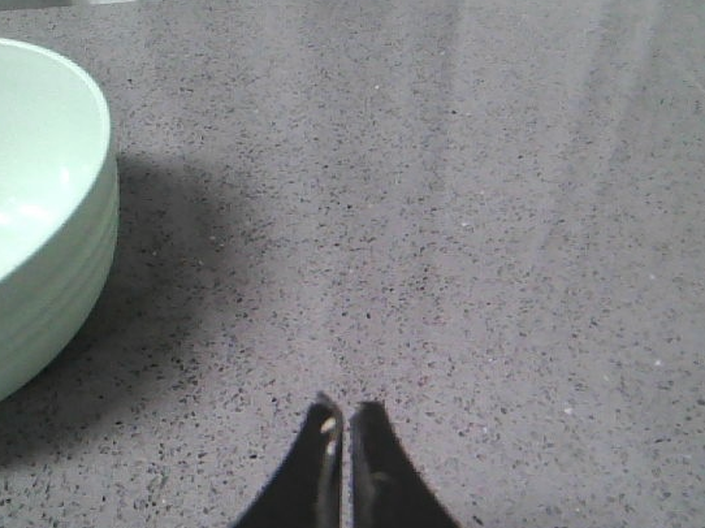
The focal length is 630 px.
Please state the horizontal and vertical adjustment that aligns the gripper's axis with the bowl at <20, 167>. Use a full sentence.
For a straight-on approach to the bowl at <20, 167>, shift the end effector 16.4 cm to the left and 0.6 cm up.
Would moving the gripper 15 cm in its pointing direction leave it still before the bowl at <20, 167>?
yes
